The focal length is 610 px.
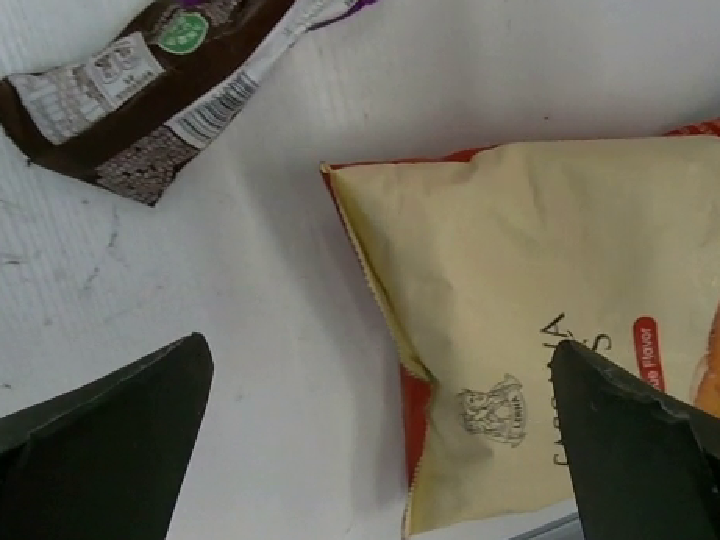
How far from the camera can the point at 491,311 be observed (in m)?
0.210

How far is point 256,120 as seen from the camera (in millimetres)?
233

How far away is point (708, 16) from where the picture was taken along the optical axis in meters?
0.265

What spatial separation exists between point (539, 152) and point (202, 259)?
0.442ft

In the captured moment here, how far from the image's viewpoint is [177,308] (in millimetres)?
250

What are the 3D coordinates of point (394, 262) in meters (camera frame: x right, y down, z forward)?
(0.012, -0.002, 0.207)

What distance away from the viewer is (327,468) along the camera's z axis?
0.972ft

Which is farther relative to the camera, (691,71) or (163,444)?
(691,71)

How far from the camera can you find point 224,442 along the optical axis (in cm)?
27.6

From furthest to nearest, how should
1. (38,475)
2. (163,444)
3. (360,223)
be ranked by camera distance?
1. (360,223)
2. (163,444)
3. (38,475)

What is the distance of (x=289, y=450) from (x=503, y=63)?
0.196 meters

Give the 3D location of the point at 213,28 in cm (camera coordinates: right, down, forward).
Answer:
(-4.4, -7.3, 19.1)

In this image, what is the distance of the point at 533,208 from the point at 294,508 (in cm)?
18.9

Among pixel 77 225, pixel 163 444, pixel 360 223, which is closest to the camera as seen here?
pixel 163 444

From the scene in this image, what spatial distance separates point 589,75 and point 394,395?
0.557ft

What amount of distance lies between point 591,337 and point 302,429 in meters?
0.139

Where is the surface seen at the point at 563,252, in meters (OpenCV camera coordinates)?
(0.072, -0.006, 0.213)

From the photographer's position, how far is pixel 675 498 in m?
0.079

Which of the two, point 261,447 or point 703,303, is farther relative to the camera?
point 261,447

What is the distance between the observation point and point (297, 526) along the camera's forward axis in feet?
0.997

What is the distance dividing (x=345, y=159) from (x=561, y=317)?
104 millimetres

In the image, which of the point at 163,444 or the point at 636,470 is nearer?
the point at 636,470

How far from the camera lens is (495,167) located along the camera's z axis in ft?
0.683
